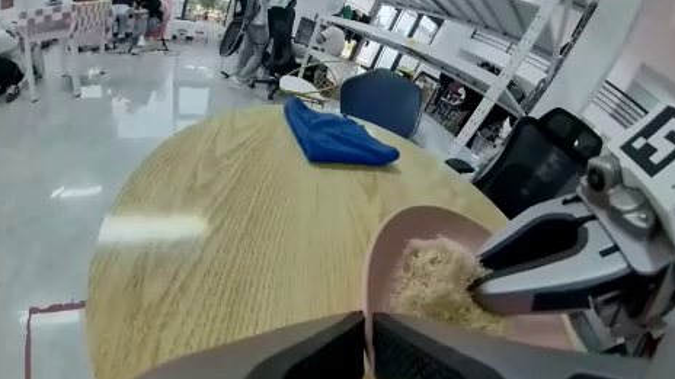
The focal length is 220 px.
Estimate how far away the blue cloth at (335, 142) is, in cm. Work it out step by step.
Physical span: about 14.8 cm
Edge pixels: (288, 124), (387, 162)
Span in the image = sqrt((387 - 288)^2 + (162 - 124)^2) = 106 px
Distance = focal length * physical span / span in the image = 220 * 14.8 / 106 = 30.7 cm
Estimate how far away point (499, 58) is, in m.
3.666
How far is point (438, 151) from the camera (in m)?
1.036
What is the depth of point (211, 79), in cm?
211.7
